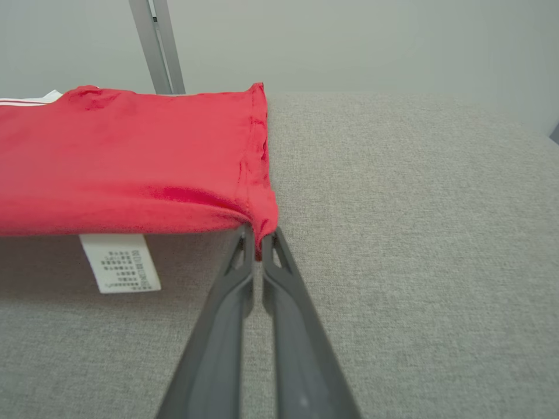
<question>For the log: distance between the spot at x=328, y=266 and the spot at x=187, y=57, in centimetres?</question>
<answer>63.7 cm</answer>
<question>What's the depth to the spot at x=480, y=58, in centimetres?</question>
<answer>64.2 cm</answer>
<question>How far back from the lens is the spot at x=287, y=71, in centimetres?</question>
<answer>66.0 cm</answer>
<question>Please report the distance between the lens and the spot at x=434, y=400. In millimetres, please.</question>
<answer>143 mm</answer>
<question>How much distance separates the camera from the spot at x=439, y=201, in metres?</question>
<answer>0.233 m</answer>
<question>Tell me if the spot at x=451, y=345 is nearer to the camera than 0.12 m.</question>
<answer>no</answer>
